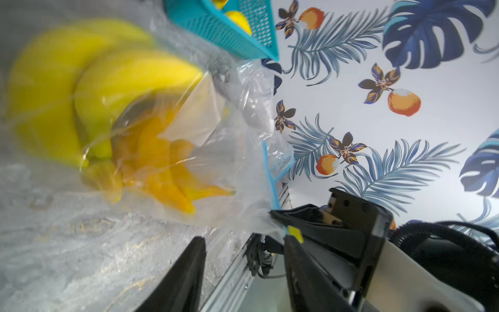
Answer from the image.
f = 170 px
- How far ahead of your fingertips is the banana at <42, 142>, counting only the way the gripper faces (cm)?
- 8.4 centimetres
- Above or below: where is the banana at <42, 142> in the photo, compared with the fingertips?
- Above
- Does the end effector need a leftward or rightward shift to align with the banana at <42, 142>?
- Left
